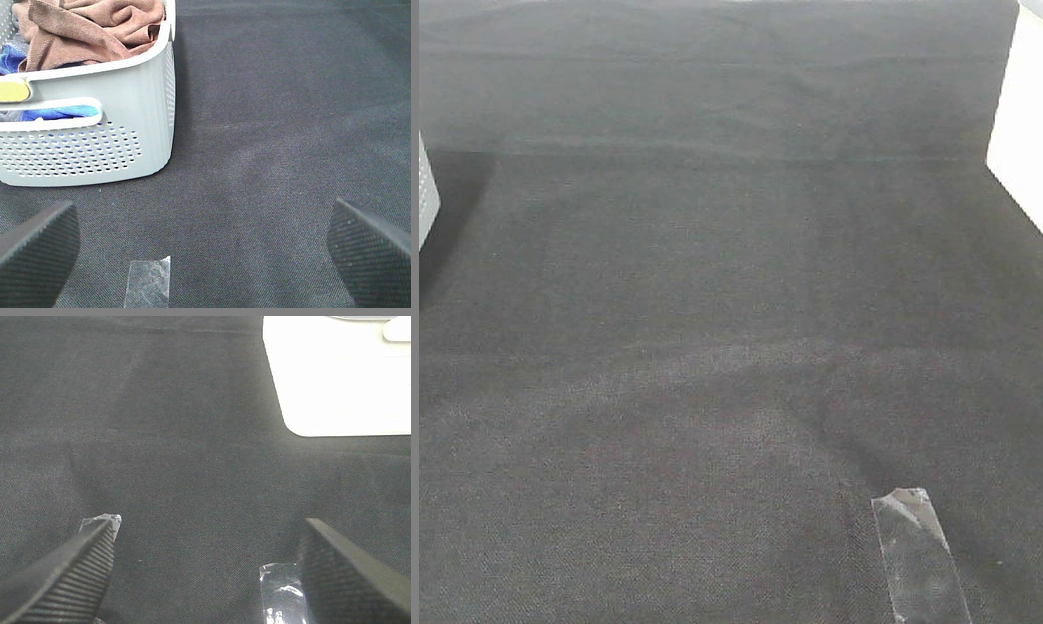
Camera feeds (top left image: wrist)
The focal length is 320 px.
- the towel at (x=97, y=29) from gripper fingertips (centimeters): 39.8
